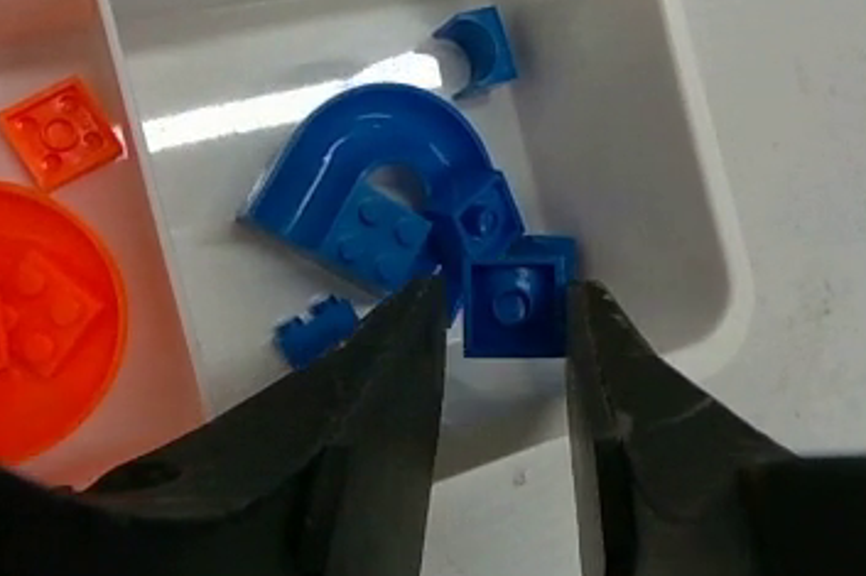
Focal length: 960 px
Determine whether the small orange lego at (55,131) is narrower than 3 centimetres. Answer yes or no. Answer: yes
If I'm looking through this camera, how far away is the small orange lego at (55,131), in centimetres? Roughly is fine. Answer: Along the camera's viewing axis, the small orange lego at (55,131) is 18 centimetres out.
